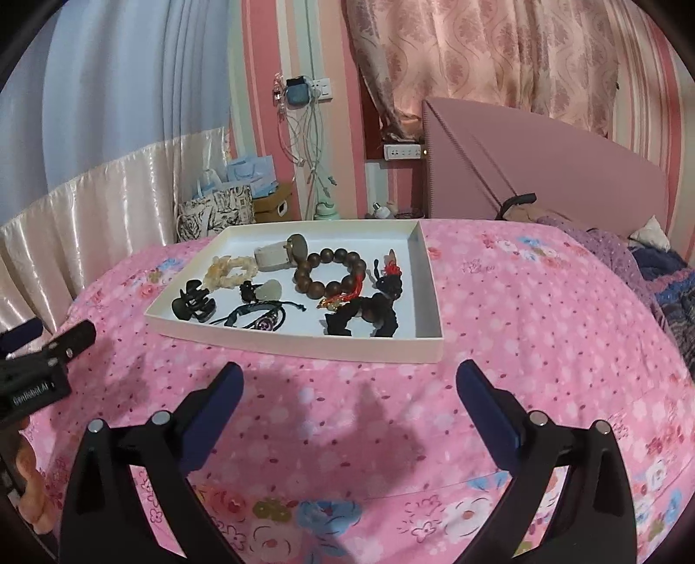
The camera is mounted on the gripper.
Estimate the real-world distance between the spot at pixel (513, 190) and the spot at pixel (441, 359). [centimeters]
97.0cm
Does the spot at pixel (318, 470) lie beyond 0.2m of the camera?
no
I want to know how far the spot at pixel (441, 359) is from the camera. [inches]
8.7in
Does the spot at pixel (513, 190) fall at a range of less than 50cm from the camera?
no
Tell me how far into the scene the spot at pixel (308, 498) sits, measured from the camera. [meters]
0.132m
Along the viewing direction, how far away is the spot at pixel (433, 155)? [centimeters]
84.2cm
